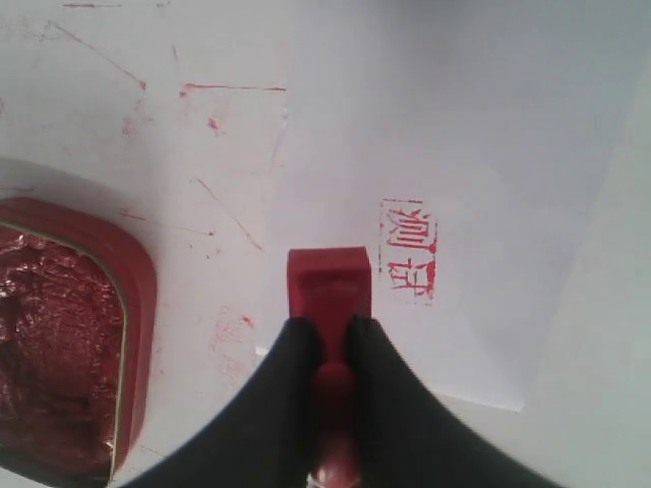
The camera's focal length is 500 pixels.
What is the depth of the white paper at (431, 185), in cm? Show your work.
Real span ≈ 9.7 cm
Edges: (286, 166), (590, 207)
Apparent span = √((590 − 286)² + (207 − 166)²) = 307 px
Depth = focal length × real span / apparent span = 500 × 9.7 / 307 = 15.8 cm
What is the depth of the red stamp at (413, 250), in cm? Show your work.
Real span ≈ 1.9 cm
Edges: (379, 249), (435, 252)
Apparent span = √((435 − 379)² + (252 − 249)²) = 56 px
Depth = focal length × real span / apparent span = 500 × 1.9 / 56 = 17.0 cm
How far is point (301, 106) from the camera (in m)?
0.162
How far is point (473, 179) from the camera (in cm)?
15.9
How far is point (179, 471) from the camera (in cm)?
6.2
